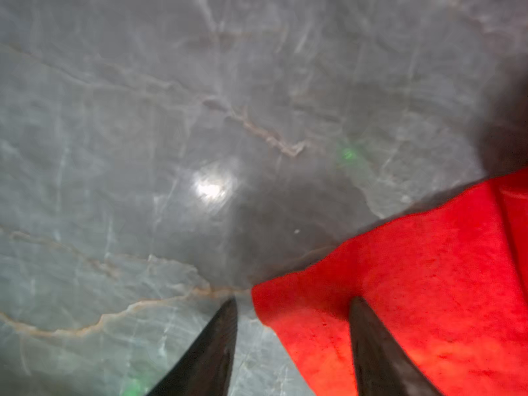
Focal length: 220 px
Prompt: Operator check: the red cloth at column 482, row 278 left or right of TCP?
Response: right

